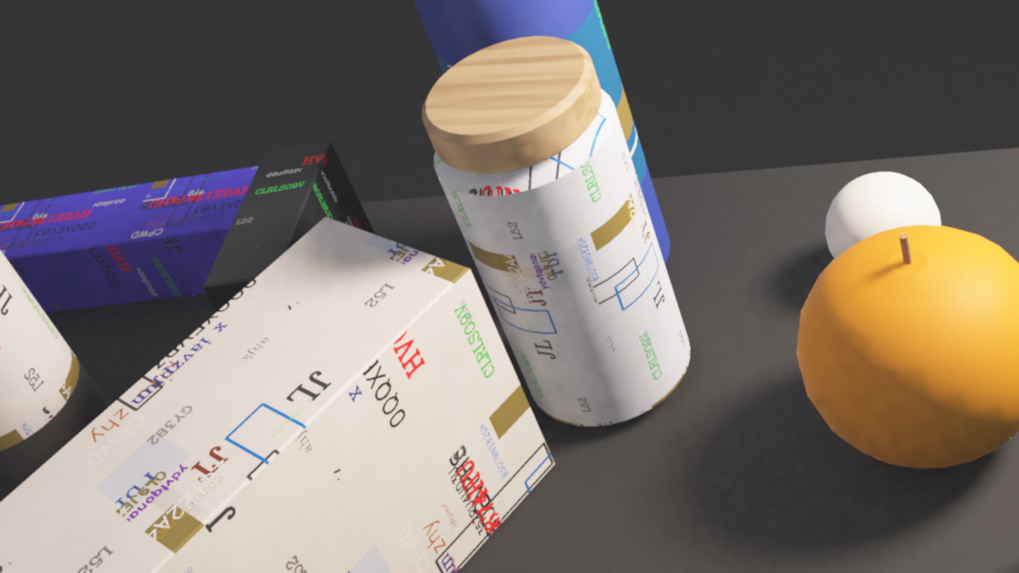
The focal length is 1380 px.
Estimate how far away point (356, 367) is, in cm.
40.5
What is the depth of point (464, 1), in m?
0.454
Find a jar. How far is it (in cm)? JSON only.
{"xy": [558, 228], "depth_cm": 42.5}
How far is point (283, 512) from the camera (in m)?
0.395
